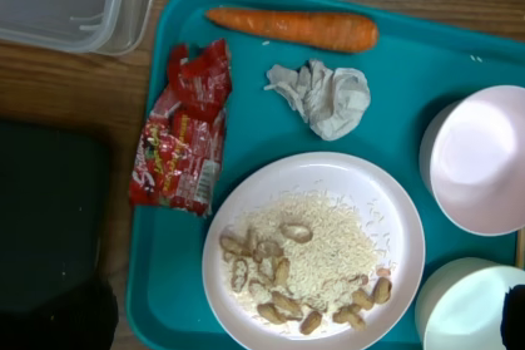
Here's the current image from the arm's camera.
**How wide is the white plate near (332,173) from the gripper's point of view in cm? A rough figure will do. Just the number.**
19

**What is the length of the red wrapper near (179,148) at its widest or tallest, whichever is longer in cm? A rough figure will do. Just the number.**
11

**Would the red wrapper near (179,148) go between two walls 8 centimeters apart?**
Yes.

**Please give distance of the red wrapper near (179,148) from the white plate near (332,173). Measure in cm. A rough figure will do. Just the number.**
12

